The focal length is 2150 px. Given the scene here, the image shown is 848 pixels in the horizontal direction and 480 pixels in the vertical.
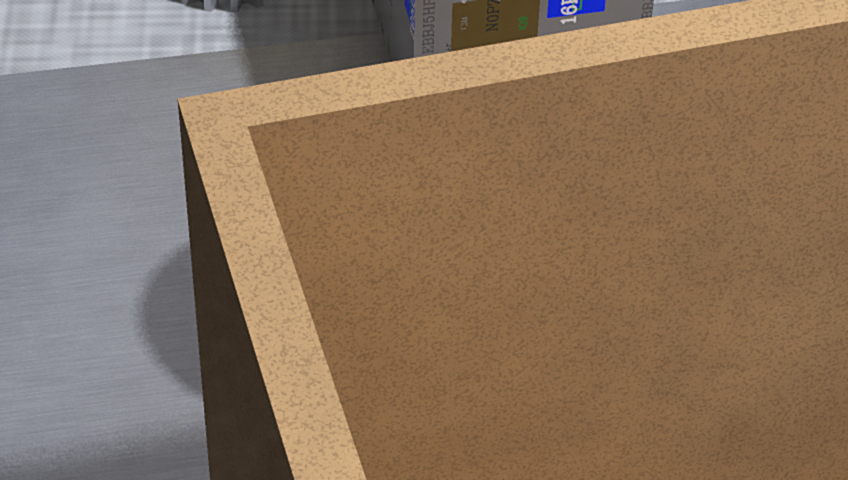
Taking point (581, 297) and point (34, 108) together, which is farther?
point (34, 108)

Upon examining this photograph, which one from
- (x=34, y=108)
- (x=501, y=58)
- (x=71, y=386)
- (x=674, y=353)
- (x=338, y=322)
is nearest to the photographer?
(x=501, y=58)

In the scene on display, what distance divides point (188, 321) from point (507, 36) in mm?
132

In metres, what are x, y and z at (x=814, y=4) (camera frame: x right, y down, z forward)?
(0.082, -0.050, 0.453)

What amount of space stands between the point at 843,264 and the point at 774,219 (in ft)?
0.094

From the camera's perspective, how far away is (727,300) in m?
0.503

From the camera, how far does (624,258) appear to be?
482mm

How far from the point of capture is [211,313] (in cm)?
44.1

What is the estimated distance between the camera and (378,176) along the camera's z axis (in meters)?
0.442

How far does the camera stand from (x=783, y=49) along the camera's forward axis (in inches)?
17.69

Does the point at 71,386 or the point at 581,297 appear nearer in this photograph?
the point at 581,297

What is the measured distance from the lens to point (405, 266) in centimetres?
46.4

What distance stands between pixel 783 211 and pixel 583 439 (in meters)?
0.080

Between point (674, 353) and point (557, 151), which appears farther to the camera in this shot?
point (674, 353)

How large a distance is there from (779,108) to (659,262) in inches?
1.87

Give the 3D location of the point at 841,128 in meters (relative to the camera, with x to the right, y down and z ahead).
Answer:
(0.092, -0.024, 0.472)

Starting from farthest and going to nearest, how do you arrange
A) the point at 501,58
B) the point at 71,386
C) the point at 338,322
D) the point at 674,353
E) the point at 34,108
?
the point at 34,108 → the point at 71,386 → the point at 674,353 → the point at 338,322 → the point at 501,58

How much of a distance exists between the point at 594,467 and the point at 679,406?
0.027m

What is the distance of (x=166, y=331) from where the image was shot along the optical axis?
613 millimetres

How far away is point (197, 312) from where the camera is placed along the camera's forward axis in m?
0.468

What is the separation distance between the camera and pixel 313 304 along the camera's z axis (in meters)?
0.464

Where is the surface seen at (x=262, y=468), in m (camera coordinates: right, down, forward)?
(-0.030, 0.043, 0.403)

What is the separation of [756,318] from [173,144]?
0.748 ft
